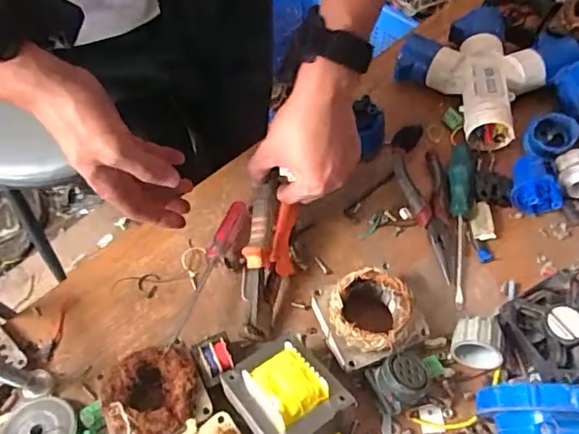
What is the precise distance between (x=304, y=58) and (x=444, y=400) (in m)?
0.311

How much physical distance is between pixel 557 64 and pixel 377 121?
220 millimetres

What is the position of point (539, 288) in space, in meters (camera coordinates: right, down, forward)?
(0.231, 0.067, 0.478)

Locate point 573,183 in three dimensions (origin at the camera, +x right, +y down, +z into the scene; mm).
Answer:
(289, -34, 527)

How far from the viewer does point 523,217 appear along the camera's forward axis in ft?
1.770

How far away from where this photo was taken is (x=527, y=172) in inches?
20.78

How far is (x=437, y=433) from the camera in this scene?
43.4cm

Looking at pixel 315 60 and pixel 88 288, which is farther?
pixel 88 288

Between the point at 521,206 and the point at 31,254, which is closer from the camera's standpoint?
the point at 521,206

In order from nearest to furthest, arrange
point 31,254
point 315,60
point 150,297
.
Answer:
point 315,60 < point 150,297 < point 31,254

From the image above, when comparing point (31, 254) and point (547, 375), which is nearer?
point (547, 375)

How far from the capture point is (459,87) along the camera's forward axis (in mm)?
604

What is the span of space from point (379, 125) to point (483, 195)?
0.434 feet

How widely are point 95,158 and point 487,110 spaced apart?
0.405 m

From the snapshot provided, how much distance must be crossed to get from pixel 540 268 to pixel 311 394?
27.1cm

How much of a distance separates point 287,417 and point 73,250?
1112mm

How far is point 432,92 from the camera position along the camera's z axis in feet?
2.031

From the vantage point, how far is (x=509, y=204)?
54.2 cm

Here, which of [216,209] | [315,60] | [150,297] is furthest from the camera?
[216,209]

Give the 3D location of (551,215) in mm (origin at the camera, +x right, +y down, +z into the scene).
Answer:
(271, -1, 533)

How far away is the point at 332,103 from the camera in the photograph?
16.43 inches

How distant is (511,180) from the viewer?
1.808ft

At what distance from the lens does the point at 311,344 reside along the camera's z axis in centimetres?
48.4
